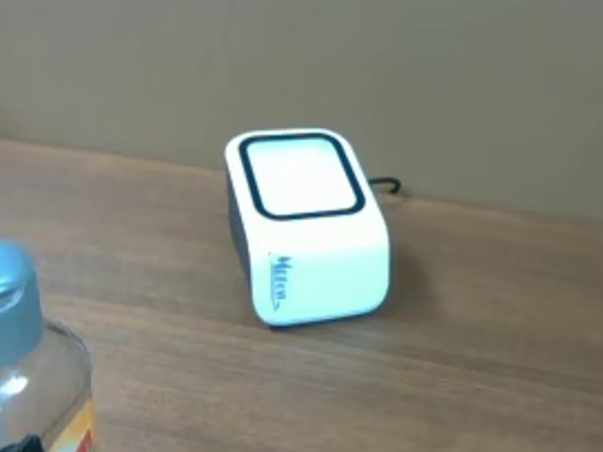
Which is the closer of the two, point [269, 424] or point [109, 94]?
point [269, 424]
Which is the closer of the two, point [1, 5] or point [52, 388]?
point [52, 388]
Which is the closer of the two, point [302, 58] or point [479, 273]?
point [479, 273]
